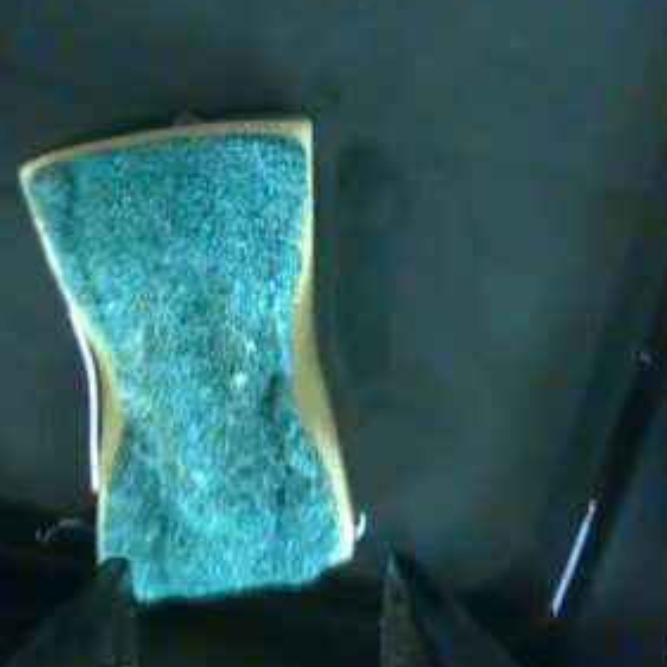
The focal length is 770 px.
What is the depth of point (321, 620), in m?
0.186
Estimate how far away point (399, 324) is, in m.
0.171
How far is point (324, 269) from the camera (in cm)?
16.9
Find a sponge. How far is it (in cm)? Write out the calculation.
Pixel: (205, 359)
Edges: (163, 128), (215, 598)
Apparent span = sqrt((215 - 163)**2 + (598 - 128)**2) = 473 px
Actual span ~ 9.3 cm
Distance = focal length * actual span / apparent span = 770 * 9.3 / 473 = 15.1 cm
